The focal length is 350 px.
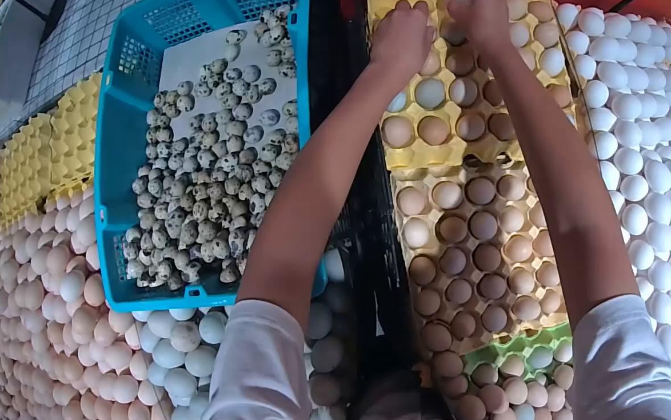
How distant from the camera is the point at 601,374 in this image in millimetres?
175

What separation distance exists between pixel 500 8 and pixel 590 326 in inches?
14.17

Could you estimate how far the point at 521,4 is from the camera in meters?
0.41

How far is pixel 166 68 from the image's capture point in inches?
21.92

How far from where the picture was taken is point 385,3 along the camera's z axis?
1.442ft

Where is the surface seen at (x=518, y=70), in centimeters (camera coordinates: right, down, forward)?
(18.0, -15.3, 31.0)

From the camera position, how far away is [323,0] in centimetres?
50.3

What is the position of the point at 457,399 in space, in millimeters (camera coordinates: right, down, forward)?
(165, 274, 431)

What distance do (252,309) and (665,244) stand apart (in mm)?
545

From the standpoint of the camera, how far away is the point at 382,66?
357 millimetres

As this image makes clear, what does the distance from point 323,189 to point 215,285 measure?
224 mm

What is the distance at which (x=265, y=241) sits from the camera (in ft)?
0.97

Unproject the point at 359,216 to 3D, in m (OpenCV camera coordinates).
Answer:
(0.040, 0.011, 0.572)

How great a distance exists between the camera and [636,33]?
0.36 meters

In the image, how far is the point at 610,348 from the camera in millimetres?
176
